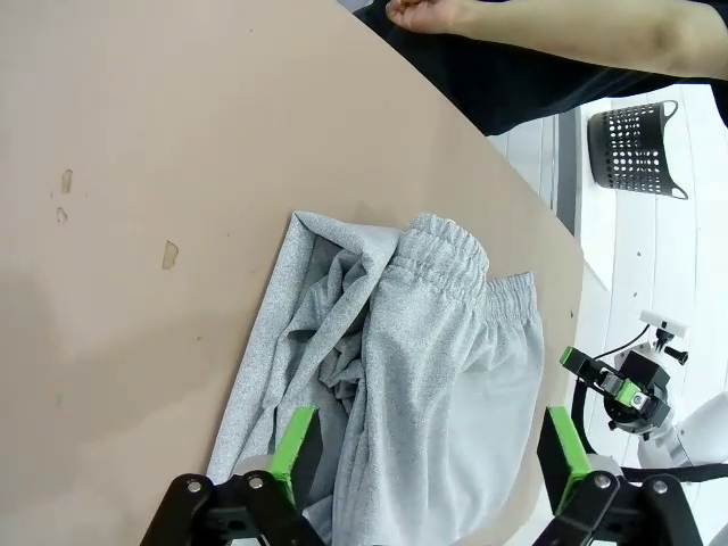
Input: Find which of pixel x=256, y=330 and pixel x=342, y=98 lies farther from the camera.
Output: Pixel x=342, y=98, it's more distant.
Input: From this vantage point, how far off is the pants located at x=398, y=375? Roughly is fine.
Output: 21 cm or so.
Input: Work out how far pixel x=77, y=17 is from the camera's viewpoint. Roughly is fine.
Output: Somewhere near 12 cm.
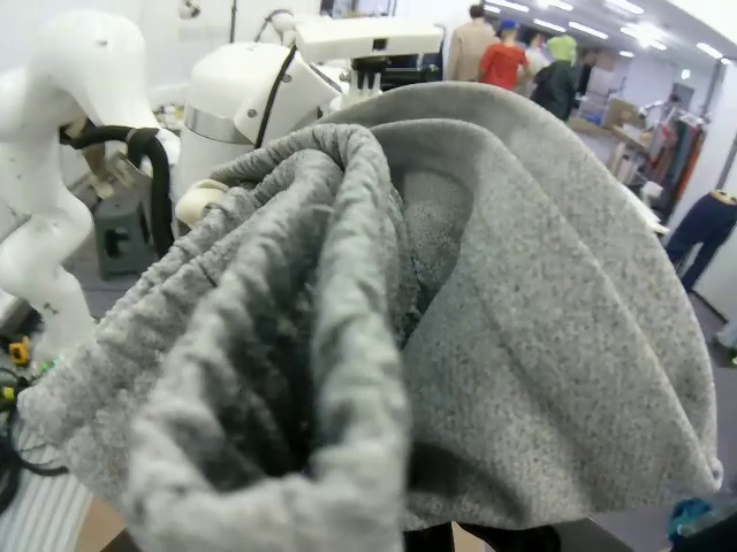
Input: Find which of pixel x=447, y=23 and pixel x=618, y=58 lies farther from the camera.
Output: Pixel x=618, y=58, it's more distant.
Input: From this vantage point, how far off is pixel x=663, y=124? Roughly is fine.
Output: 349 cm or so.
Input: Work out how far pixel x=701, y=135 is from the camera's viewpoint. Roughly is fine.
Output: Somewhere near 307 cm.
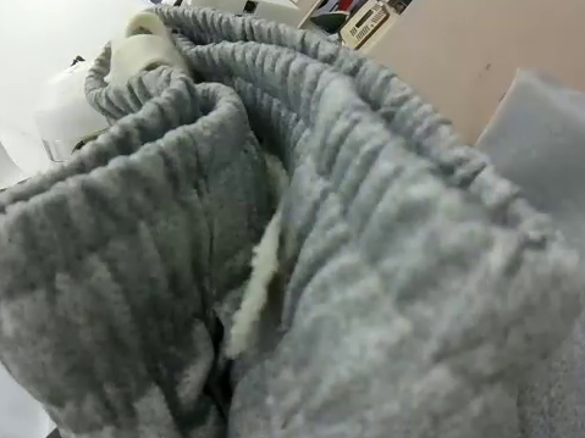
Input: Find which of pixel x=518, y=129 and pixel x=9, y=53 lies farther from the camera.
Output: Pixel x=9, y=53, it's more distant.
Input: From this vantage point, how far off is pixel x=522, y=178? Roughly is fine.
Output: 31 cm or so.
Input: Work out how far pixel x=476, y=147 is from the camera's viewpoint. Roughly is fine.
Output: Somewhere near 38 cm.
